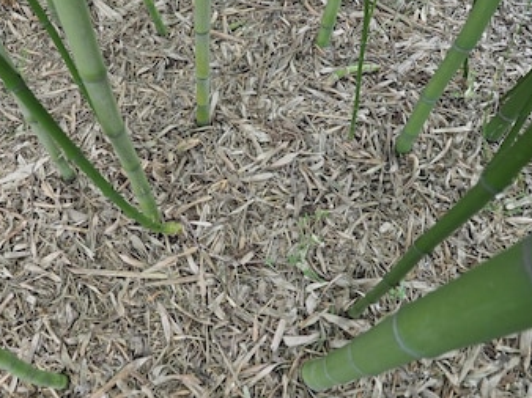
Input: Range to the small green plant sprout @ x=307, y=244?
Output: It's about 1.5 m away.
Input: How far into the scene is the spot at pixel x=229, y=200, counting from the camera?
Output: I'd say 1.6 m.
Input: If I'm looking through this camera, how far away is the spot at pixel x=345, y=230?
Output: Roughly 1.5 m from the viewpoint.
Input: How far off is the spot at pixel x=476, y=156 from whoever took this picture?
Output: About 1.6 m from the camera.
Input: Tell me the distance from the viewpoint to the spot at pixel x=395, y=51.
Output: Approximately 1.7 m.
